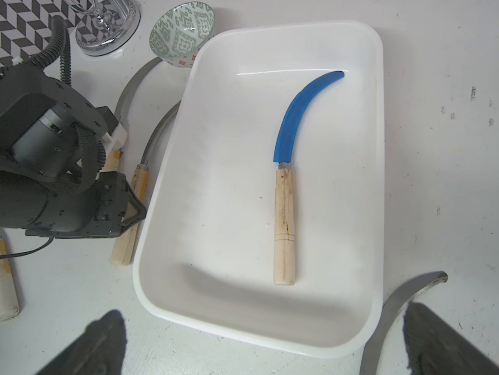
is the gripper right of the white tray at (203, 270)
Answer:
Yes
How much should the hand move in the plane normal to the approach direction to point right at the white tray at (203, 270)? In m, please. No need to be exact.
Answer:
Left: 0.05 metres; down: 0.17 metres
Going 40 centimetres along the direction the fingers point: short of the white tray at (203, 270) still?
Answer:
No
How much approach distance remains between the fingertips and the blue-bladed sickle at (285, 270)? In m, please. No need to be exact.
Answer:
0.16 metres
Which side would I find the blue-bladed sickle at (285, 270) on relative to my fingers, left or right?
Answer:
Right
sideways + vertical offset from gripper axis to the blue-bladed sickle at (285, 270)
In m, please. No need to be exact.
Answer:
Right: 0.04 metres; down: 0.14 metres
